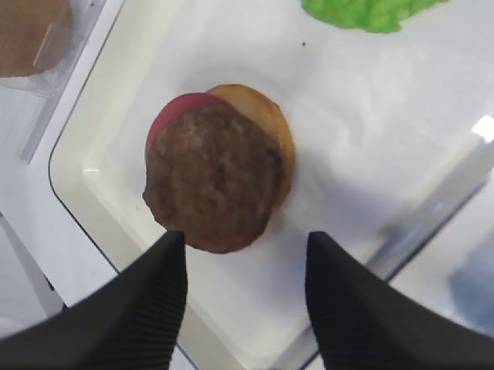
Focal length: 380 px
* **claw alignment to the tomato slice seen at (x=174, y=116):** left 46 millimetres, then up 14 millimetres
* **fingertip plane to the tomato slice seen at (x=174, y=116):** 133 millimetres
* **the patty seen at (x=211, y=177) offset left or right:** left 20 millimetres
* **tool tip to the patty seen at (x=211, y=177) along axis:** 96 millimetres
